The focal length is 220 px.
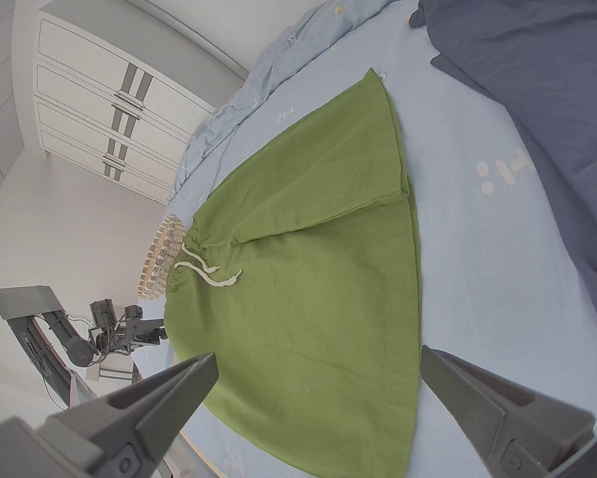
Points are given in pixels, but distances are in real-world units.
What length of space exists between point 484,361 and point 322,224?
7.39 inches

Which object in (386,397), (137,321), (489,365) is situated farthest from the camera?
(137,321)

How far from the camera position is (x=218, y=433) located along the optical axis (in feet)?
0.794

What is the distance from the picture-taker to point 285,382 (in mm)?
200

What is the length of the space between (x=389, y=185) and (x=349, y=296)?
10.4 centimetres

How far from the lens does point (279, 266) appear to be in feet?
0.844

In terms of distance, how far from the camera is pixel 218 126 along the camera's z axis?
83.5cm

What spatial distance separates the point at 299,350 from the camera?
20.5 centimetres

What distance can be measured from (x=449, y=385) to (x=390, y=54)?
433 millimetres

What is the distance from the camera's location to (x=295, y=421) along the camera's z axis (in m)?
0.166

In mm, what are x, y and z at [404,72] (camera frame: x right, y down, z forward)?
(145, -236, 246)

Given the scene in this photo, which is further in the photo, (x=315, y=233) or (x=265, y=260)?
(x=265, y=260)

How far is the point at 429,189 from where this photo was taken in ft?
0.558

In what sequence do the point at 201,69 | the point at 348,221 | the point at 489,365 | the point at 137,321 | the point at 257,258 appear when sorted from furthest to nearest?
the point at 201,69 > the point at 137,321 > the point at 257,258 > the point at 348,221 > the point at 489,365

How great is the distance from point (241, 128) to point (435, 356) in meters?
0.793

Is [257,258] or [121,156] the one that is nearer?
[257,258]

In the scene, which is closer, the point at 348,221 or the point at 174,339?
the point at 348,221

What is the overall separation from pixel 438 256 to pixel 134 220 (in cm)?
301.4

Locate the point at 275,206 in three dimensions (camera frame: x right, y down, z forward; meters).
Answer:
(-0.029, -0.040, 0.272)

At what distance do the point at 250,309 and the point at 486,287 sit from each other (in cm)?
25.7

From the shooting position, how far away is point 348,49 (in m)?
0.396

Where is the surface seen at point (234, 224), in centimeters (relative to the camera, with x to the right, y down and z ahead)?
(-11.2, -2.6, 37.8)

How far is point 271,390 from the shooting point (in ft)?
0.669
